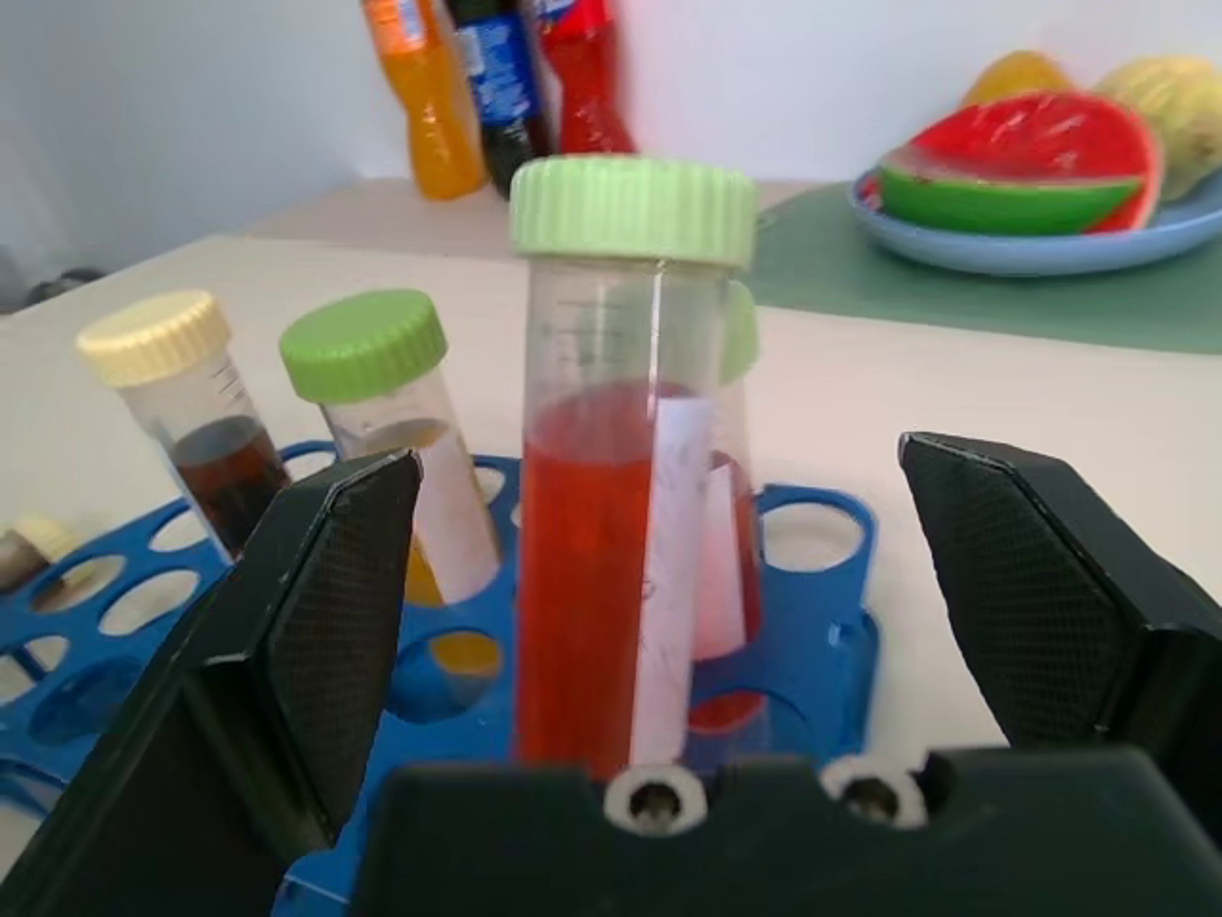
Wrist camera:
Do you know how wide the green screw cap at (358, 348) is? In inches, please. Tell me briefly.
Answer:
Somewhere near 1.3 inches.
